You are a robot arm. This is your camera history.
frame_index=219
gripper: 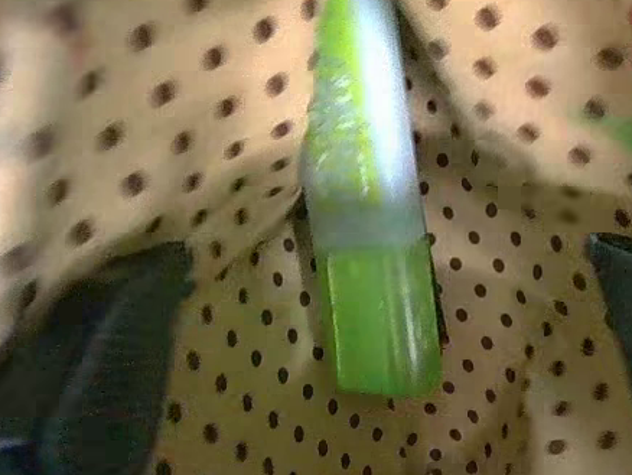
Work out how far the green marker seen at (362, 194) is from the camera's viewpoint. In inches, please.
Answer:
4.6
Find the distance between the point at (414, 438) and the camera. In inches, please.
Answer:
5.5
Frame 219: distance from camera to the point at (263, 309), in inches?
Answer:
5.1
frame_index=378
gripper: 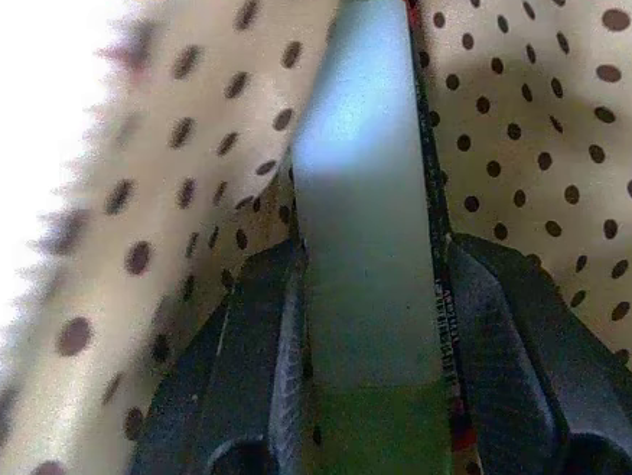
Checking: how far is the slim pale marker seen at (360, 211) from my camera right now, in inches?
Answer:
3.8
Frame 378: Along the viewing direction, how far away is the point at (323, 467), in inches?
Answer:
4.0
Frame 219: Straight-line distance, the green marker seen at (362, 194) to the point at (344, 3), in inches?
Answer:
1.5
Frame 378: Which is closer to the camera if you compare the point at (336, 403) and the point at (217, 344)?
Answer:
point at (217, 344)
